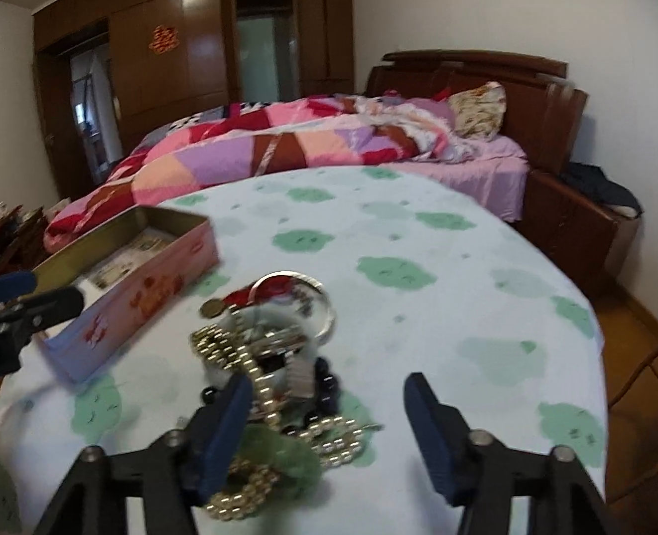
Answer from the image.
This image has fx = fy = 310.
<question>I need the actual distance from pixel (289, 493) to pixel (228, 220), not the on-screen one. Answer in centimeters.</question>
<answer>~33.2 centimeters</answer>
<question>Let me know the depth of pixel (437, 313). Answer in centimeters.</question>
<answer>~22.2 centimeters</answer>
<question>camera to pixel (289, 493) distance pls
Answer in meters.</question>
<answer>~0.113 meters</answer>
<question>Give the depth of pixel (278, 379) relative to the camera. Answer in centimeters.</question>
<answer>~14.7 centimeters</answer>
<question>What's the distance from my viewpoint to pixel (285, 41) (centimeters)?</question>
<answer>~293.9 centimeters</answer>
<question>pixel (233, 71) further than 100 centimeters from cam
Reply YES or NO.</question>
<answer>YES</answer>
